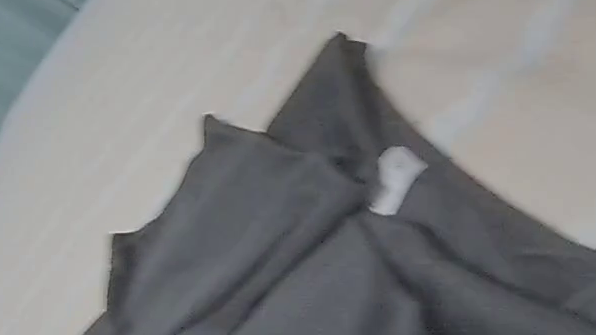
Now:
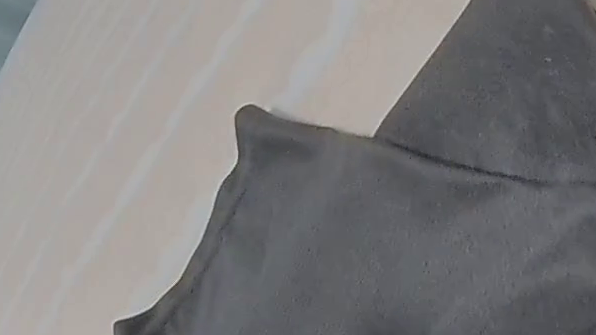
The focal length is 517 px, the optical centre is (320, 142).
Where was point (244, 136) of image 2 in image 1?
[205, 133]
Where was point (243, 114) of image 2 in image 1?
[206, 119]
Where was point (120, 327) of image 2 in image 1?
[112, 240]
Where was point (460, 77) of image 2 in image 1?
[297, 105]
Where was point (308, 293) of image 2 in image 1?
[215, 213]
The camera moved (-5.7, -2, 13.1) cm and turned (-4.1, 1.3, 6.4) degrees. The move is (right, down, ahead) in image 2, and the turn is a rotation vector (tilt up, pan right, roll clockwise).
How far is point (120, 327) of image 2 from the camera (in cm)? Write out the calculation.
Same point in image 1: (112, 240)
Lens distortion: too large to triangulate
Depth by eye ≈ 20.3 cm
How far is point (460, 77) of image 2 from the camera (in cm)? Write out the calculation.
Same point in image 1: (297, 105)
Lens distortion: small
Without the rotation = (297, 105) rotated by (4.1, -1.3, -6.4) degrees = (279, 71)
Parallax in x = 279 - 460 = -181 px
Pixels from centre = 279 - 320 = -41 px
Depth = (focal length · move right - pixels from centre · move ahead) / parallax = (517 · (-5.7) - (-41) · 13.1) / (-181) = (-2946.9 - (-537.1)) / (-181) = -2409.8 / (-181) = 13.3 cm
